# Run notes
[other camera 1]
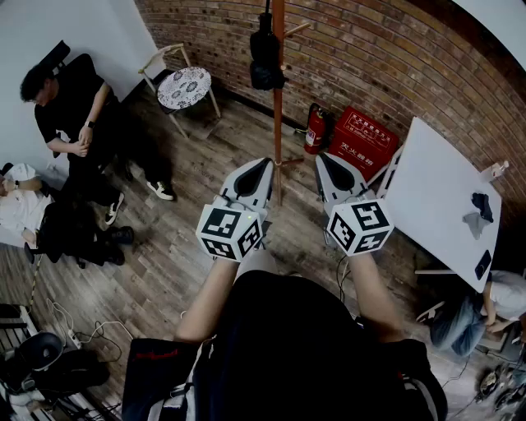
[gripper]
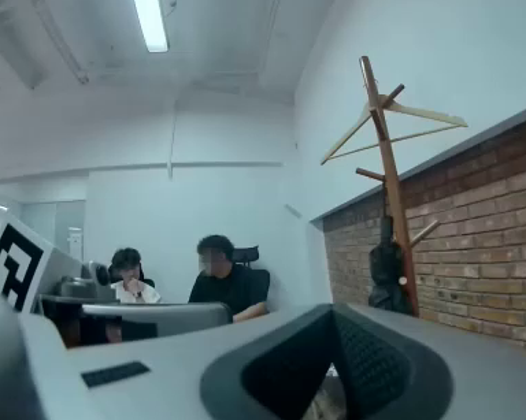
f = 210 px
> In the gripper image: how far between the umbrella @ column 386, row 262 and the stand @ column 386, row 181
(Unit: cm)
20.2 centimeters
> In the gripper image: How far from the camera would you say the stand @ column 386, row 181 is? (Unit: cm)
43.8 centimeters
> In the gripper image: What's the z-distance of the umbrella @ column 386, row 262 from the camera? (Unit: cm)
39.2 centimeters
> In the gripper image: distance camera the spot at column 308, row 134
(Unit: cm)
198.4 centimeters
